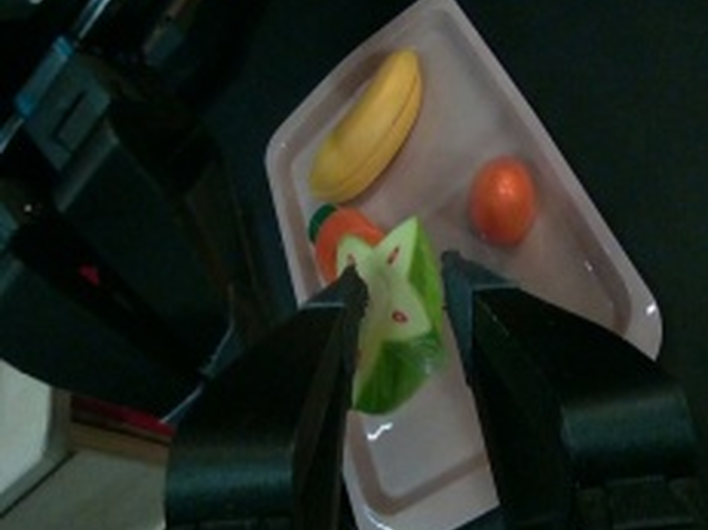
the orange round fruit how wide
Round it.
3 cm
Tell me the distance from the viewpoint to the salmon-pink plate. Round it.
22 cm
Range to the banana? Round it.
27 cm
